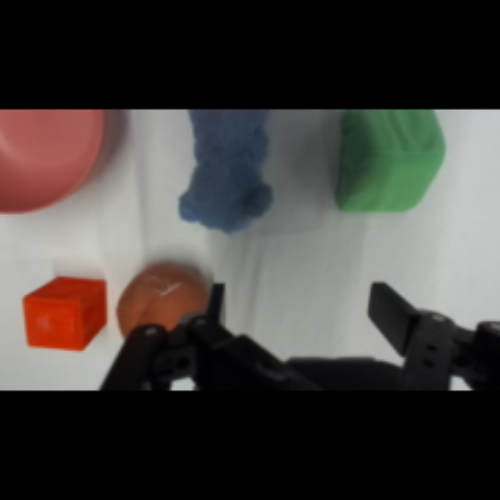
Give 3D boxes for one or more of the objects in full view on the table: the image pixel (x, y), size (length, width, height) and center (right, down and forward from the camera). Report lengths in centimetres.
1. blue teddy bear: [226, 193], [9.7, 7.0, 7.4], [-1.8, -6.9, 23.3] cm
2. green block: [389, 157], [8.7, 7.0, 5.4], [11.8, -7.6, 24.0] cm
3. red cube: [68, 313], [5.9, 5.9, 4.6], [-18.8, 6.4, 28.4] cm

